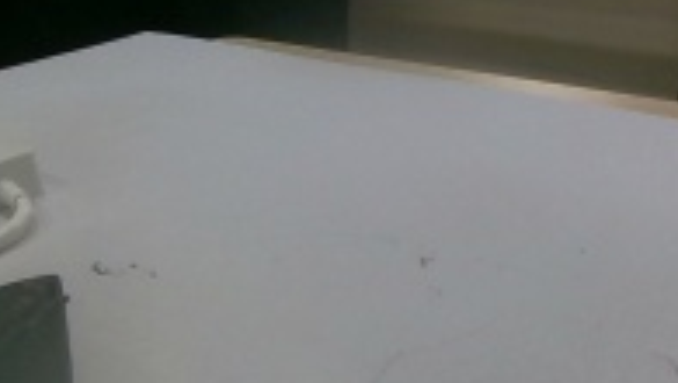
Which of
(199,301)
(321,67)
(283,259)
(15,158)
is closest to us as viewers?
(199,301)

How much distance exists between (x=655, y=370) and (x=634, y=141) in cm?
20.0

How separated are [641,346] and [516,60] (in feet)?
5.089

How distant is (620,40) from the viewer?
155.2 cm

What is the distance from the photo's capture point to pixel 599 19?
61.81 inches

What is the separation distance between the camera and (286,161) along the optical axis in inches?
15.55

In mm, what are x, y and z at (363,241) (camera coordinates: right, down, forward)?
(10, 21, 309)

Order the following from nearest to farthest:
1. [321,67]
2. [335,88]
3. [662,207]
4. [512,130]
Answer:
[662,207] < [512,130] < [335,88] < [321,67]

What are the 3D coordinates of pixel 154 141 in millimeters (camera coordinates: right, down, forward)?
(-105, -28, 434)

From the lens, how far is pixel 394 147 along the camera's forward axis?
405 mm

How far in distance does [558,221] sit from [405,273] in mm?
78

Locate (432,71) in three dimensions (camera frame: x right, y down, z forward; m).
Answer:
(0.067, -0.084, 0.548)

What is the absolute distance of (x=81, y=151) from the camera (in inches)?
16.67

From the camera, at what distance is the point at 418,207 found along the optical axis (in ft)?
1.106

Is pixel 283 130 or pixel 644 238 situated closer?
pixel 644 238

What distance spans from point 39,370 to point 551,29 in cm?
167.9

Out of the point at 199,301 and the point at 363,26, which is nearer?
the point at 199,301

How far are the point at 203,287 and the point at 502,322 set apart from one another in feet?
0.361

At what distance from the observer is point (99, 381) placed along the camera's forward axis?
0.756 feet

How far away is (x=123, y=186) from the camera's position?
0.376 metres

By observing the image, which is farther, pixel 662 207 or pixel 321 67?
pixel 321 67

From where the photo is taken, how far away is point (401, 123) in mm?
442

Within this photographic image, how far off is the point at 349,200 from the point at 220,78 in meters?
0.236
